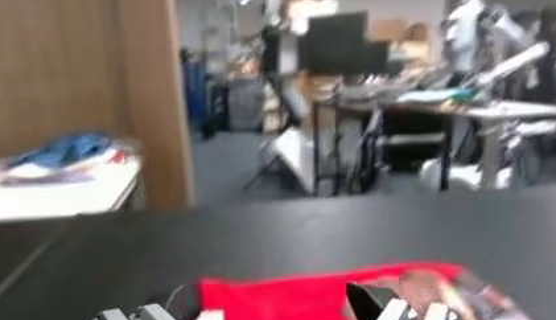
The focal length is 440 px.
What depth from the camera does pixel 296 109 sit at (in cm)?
394.9

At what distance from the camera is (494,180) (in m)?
1.872

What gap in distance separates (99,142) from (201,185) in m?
2.752

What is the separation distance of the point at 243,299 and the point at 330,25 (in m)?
2.113

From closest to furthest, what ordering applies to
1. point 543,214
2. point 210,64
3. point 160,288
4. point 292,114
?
point 160,288
point 543,214
point 292,114
point 210,64

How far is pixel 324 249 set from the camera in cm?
55.5

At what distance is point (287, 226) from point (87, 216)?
1.096 feet

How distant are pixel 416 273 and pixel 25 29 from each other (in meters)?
1.368

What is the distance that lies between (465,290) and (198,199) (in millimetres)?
3118

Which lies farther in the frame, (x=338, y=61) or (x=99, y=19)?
(x=338, y=61)

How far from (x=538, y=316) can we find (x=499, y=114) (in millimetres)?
1439

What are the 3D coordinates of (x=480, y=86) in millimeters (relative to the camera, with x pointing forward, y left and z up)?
(2628, -1171, 421)

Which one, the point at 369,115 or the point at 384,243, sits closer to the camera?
the point at 384,243

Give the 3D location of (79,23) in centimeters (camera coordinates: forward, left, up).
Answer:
(136.1, 62.7, 43.0)

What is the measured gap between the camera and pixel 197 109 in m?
7.310

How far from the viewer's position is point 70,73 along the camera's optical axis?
1385 millimetres

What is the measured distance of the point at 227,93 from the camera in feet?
21.147

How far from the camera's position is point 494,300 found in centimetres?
36.8

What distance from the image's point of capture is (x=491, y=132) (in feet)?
5.977

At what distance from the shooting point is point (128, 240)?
0.593m

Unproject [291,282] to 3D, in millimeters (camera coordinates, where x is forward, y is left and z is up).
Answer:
(419, -12, -119)

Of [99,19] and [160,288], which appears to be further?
[99,19]

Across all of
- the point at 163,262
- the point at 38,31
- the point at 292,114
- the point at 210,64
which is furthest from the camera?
the point at 210,64
